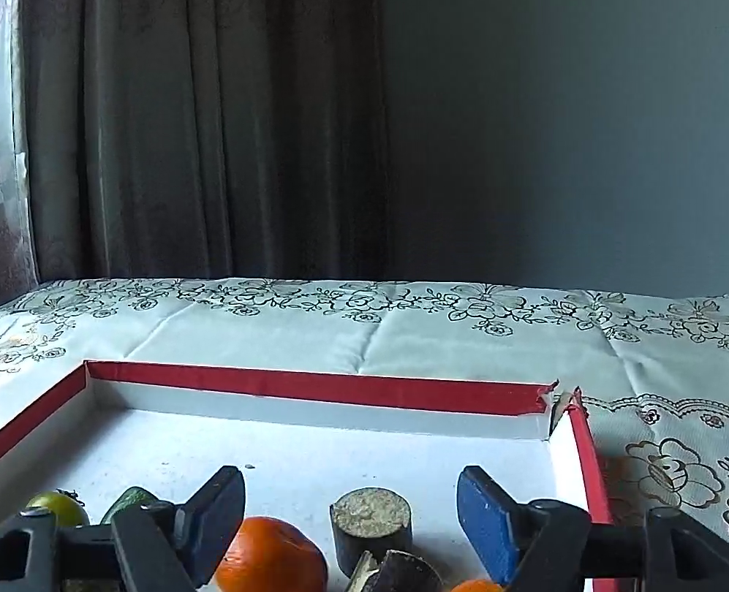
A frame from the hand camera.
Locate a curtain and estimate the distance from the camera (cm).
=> [196, 63], 82.2 centimeters
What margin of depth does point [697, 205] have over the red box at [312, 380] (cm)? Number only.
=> 57.6
